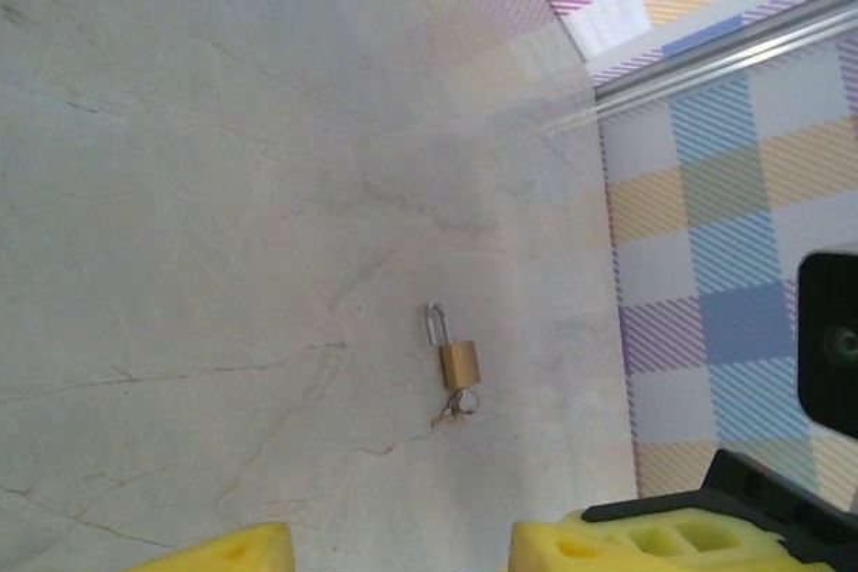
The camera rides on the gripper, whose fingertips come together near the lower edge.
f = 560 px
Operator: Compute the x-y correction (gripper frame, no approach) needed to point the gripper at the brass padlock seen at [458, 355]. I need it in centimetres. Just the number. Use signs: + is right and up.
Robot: 3.4, -6.7
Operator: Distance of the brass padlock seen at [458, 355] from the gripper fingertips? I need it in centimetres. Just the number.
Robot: 21.5
